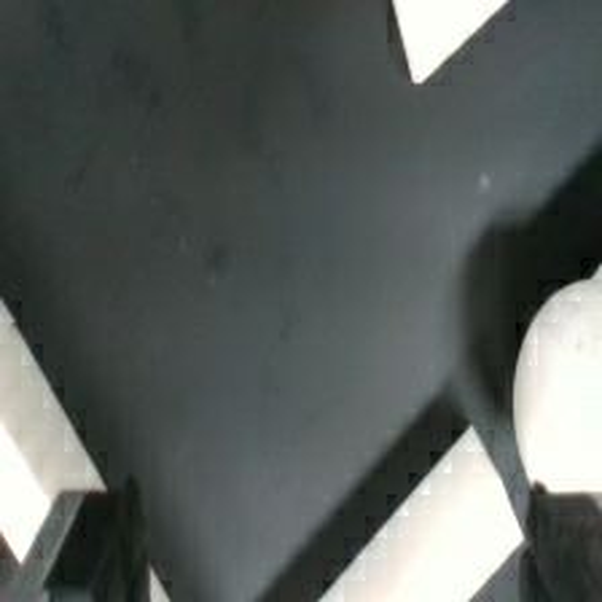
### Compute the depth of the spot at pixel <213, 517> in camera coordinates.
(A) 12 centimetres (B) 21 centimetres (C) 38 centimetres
(B)

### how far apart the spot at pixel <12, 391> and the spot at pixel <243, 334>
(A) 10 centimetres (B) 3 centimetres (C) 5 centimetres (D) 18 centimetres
(A)

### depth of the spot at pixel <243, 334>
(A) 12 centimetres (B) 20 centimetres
(B)

